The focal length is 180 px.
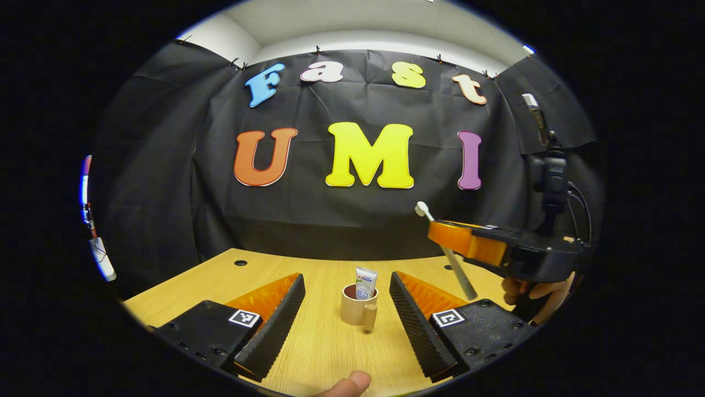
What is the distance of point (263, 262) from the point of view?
57.1 cm

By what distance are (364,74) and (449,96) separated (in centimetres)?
46.0

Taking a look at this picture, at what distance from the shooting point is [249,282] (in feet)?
1.347

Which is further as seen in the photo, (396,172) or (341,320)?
(396,172)

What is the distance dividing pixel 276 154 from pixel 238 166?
19.0 cm

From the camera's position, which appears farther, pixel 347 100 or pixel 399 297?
pixel 347 100

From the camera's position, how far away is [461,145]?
0.630 m

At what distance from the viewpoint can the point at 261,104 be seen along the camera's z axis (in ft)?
2.194

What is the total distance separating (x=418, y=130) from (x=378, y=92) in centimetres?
28.7

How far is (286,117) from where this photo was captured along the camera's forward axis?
67.1 centimetres

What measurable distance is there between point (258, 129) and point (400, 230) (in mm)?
797

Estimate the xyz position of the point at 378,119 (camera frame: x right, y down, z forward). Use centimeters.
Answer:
(11.7, -39.8, 66.0)

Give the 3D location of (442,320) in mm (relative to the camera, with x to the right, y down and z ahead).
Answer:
(45, 66, 60)

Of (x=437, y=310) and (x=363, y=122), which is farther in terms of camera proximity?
(x=363, y=122)

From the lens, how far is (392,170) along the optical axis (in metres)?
0.653

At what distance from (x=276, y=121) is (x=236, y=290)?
30.08 inches

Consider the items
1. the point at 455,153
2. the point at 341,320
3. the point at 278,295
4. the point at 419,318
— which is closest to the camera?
the point at 419,318

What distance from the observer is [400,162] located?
65.3 centimetres

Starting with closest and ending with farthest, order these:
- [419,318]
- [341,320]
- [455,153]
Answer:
[419,318], [341,320], [455,153]

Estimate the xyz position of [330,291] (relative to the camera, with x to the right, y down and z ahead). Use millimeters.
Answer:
(-55, 280, 433)

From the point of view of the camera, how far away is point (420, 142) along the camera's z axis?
0.650m

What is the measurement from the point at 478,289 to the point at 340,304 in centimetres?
42.1

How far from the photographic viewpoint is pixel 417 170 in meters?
0.651
